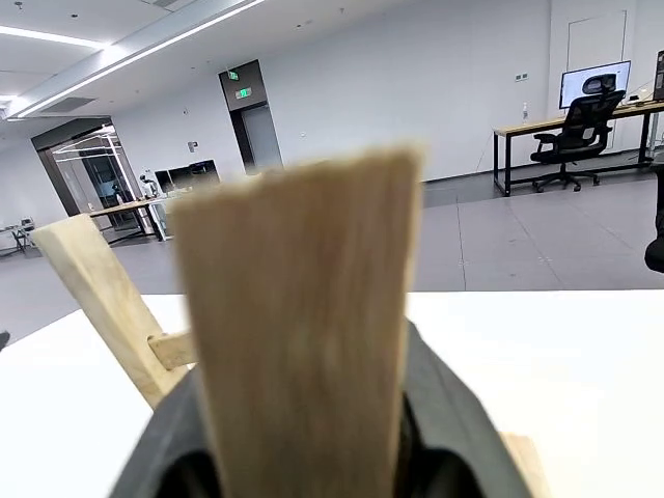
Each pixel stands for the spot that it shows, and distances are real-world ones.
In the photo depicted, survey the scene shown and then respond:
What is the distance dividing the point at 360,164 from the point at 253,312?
29 mm

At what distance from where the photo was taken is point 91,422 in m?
0.389

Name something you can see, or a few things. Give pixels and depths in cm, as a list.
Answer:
- leg (302, 331): 5.4 cm

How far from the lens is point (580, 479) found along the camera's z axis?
21.9 cm

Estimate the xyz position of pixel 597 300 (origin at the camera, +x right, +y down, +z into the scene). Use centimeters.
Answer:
(32.9, 3.2, 38.5)

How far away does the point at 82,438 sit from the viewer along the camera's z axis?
37.0 cm

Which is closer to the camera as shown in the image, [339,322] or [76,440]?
[339,322]

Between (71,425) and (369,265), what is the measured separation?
1.687 ft

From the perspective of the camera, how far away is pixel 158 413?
66 mm

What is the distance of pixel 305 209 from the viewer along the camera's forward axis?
4.9 centimetres

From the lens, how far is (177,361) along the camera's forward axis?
19.4cm

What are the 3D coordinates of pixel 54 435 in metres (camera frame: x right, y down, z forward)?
(-0.341, 0.200, 0.387)

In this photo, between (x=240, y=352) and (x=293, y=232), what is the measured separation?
23mm

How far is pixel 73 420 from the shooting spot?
40.1 cm

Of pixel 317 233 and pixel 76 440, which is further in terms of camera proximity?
pixel 76 440

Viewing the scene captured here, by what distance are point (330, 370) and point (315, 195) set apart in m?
0.031

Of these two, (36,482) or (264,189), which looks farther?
(36,482)

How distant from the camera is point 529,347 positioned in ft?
1.119
